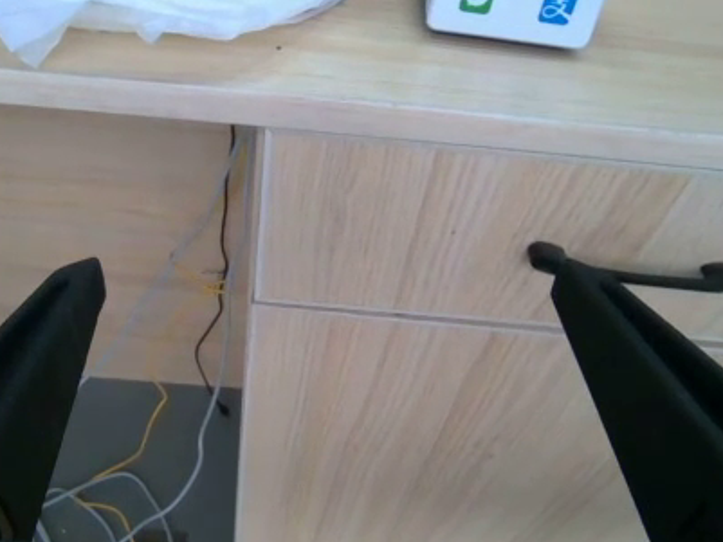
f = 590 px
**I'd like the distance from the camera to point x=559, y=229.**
354 mm

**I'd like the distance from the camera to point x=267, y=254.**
357 mm

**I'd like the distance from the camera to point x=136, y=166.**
910 mm

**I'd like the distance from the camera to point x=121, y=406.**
1232 mm

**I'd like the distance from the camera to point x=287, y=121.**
297 mm

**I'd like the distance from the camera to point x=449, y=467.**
543 mm

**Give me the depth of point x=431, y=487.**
571 mm

